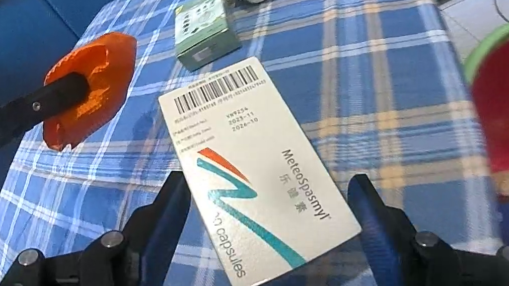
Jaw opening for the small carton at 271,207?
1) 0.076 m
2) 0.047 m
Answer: 2
